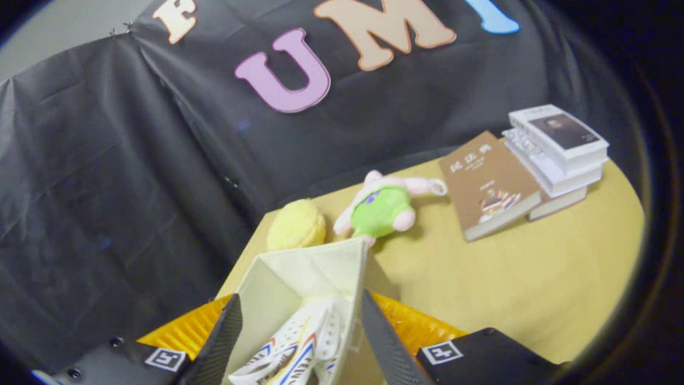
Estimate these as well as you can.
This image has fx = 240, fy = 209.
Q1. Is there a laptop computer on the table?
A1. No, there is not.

Q2. depth of the brown book at 489,185
A2. It's roughly 41.9 centimeters from the lens.

Q3. What distance is the white storage box at 297,276 from the camera at?
A3. The camera is 37.8 centimeters from the white storage box at 297,276.

Q4. How far away from the viewer does the round yellow toy at 297,226 sit?
A4. Around 55.6 centimeters.

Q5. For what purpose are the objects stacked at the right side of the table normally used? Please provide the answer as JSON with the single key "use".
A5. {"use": "reading"}

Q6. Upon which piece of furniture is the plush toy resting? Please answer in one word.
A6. Table

